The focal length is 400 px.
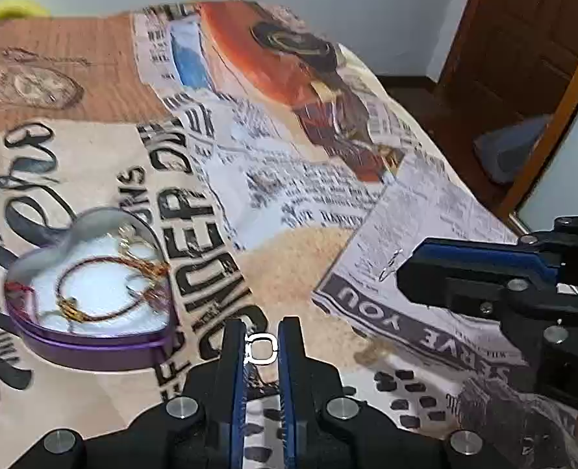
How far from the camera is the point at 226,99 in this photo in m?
0.441

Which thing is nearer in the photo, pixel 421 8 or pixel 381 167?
pixel 381 167

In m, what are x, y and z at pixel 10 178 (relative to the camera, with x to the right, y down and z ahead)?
(-0.233, -0.047, 0.273)

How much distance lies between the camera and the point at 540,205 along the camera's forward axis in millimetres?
1149

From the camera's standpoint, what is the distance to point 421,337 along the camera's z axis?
22.3cm

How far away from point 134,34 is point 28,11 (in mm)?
698

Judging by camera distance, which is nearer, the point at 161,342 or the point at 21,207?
the point at 161,342

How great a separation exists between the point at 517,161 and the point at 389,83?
2.840 ft

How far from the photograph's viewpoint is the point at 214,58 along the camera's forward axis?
597mm

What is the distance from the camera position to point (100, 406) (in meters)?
0.176

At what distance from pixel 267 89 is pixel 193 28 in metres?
0.193

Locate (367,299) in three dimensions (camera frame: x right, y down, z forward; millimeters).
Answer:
(50, 41, 248)

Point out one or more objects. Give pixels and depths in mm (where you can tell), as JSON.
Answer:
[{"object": "purple heart-shaped tin", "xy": [92, 292], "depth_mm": 202}, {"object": "small silver ring", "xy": [261, 349]}]

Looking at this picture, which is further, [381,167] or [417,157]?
[417,157]

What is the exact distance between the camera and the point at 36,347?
182 mm

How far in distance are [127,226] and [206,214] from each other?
0.071 meters

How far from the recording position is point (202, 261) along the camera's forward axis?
10.57 inches

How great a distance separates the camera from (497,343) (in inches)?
9.18
